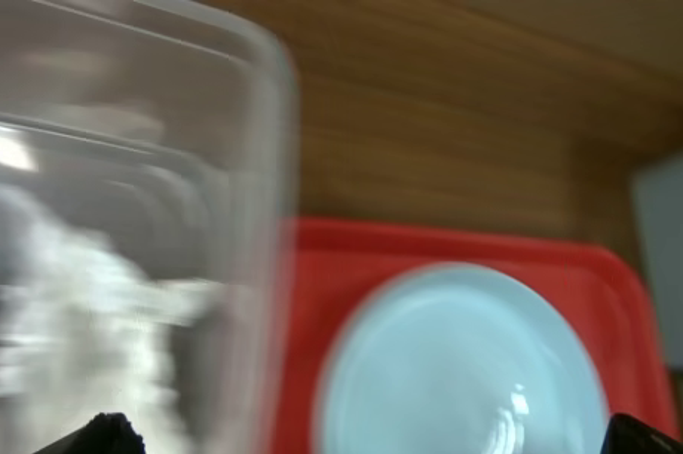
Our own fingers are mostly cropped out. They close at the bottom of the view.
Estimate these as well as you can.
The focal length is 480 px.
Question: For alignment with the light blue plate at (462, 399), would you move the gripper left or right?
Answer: right

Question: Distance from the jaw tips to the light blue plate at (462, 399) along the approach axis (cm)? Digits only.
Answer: 14.6

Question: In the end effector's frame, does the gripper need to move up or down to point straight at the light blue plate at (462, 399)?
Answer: down

